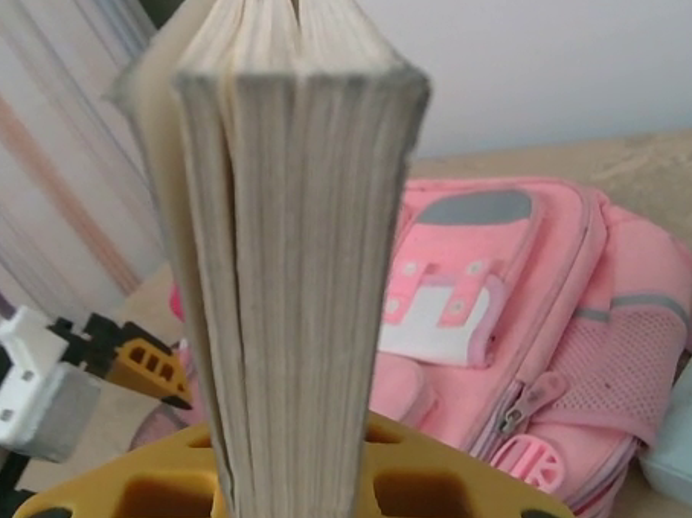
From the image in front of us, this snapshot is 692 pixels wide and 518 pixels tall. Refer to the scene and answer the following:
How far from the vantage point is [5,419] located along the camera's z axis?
258 mm

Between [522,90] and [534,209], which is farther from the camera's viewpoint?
[522,90]

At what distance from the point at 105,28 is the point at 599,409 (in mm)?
811

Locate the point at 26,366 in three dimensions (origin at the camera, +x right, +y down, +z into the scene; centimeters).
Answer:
(-14.6, 4.9, 26.4)

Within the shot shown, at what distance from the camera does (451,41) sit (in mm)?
645

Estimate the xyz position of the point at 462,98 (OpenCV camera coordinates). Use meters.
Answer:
(0.134, -0.186, 0.690)

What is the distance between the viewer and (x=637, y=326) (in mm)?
344

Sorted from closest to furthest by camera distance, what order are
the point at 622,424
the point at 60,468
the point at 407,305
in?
the point at 622,424 → the point at 407,305 → the point at 60,468

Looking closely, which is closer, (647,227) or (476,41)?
(647,227)

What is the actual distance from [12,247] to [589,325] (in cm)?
72.4

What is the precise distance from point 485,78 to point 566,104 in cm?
8.9

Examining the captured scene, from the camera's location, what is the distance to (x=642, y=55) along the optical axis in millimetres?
561

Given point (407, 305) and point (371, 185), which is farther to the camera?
point (407, 305)

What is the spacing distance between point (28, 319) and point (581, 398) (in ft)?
0.930

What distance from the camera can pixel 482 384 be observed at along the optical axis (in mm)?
339

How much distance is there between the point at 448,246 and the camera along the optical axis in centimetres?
45.1

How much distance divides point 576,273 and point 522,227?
0.187ft

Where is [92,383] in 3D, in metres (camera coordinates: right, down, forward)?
(-0.120, 0.059, 0.276)

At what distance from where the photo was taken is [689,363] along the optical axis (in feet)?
1.072

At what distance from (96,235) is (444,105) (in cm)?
52.7

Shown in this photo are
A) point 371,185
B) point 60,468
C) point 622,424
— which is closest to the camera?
point 371,185

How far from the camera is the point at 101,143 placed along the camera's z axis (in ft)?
2.764

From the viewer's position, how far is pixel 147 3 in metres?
0.914
